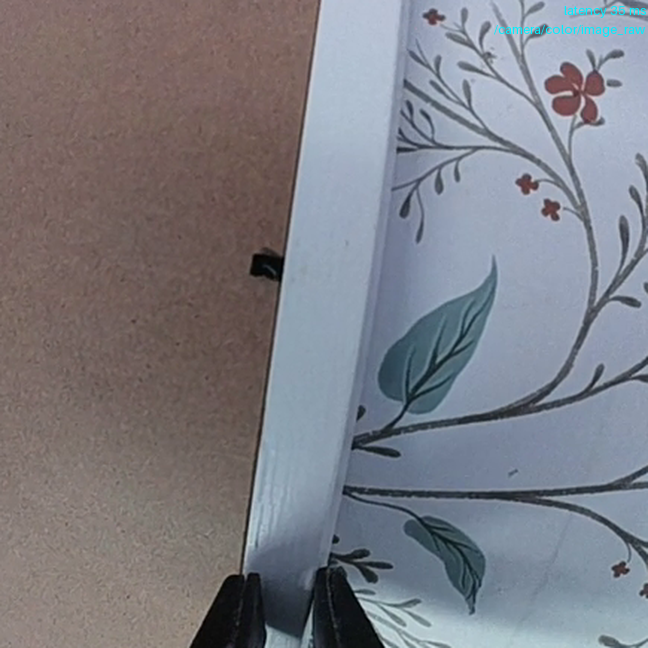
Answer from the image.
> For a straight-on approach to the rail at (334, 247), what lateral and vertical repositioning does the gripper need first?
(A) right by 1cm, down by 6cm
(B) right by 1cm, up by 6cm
B
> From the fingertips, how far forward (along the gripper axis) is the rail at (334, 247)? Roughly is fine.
3cm
